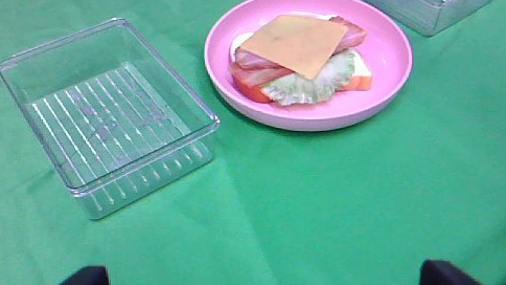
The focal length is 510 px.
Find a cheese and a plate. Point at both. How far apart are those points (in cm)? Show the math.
Cheese: pixel (298, 42), depth ~ 52.7 cm
Plate: pixel (384, 49), depth ~ 55.2 cm
Difference across the image ~ 9.3 cm
Depth difference = 55.2 - 52.7 = 2.5 cm
Straight-line distance = sqrt(difference across the image**2 + depth difference**2) = sqrt(9.3**2 + 2.5**2) = 9.6 cm
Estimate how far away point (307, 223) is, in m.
0.426
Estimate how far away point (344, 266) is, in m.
0.400
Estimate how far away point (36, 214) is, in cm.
43.3
